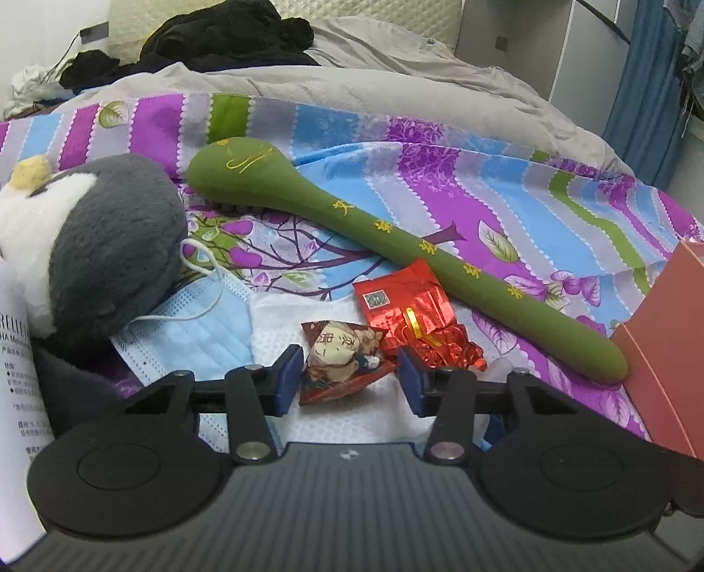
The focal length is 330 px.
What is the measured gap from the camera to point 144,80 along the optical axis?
0.34 m

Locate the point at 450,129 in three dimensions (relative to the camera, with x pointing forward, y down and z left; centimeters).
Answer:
(40.8, -20.3, -13.6)

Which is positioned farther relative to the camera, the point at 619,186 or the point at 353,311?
the point at 619,186

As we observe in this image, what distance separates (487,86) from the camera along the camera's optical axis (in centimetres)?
69.1

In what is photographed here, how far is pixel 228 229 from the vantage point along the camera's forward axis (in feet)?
0.86

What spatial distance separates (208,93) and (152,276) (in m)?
0.29

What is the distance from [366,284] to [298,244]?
2.68 inches

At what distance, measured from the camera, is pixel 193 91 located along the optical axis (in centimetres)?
32.9

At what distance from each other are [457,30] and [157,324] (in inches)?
80.80

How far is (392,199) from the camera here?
1.088ft

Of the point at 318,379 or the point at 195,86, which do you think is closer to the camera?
the point at 318,379

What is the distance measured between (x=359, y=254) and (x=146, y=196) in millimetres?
167

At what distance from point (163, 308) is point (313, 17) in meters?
1.68

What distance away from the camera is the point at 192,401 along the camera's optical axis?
0.256 feet

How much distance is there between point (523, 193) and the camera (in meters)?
0.40

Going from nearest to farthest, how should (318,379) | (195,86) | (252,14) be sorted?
(318,379), (195,86), (252,14)

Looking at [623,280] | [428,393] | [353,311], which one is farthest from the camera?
[623,280]

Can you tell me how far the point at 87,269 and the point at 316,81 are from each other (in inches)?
15.54

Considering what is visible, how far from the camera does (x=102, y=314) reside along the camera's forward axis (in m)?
0.13

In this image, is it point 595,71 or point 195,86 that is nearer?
point 195,86

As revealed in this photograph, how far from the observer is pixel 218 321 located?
188 mm

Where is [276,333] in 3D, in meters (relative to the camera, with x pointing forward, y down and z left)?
(0.191, 0.033, 0.044)

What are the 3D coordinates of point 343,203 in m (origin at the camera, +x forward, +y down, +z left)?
(0.274, -0.062, 0.006)
